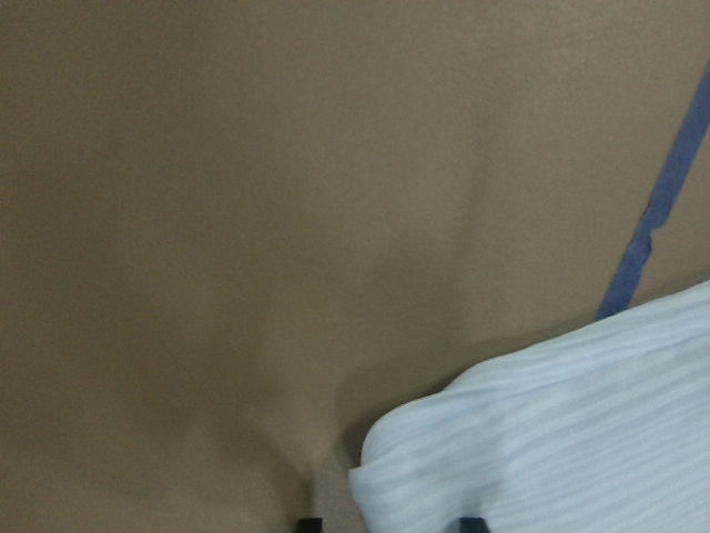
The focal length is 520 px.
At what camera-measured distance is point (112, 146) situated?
136 millimetres

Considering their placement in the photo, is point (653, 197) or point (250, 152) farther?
point (653, 197)

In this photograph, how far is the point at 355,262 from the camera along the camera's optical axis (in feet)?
0.495

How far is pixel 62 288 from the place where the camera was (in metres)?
0.136

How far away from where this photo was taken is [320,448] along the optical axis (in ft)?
0.503

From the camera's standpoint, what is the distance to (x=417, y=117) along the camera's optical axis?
150mm

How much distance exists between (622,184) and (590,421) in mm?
75

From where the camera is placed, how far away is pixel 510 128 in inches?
6.15

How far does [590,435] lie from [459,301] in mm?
59

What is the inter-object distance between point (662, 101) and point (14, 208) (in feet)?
0.631

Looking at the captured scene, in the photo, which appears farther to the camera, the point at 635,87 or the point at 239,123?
the point at 635,87

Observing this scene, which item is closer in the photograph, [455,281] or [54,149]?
[54,149]

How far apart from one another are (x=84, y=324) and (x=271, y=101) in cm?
7.9

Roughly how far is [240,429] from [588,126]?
14.0cm

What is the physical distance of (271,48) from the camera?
0.141 m

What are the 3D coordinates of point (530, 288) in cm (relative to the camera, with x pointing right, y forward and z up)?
(5.5, 16.2, -0.6)

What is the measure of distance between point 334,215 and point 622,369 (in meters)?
0.104

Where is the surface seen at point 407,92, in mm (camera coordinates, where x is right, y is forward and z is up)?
(15, 149, 51)

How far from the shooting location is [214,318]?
0.474ft

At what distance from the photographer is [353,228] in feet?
0.492

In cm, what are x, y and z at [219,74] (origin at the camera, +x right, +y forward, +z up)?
(-3.7, 13.9, 5.2)
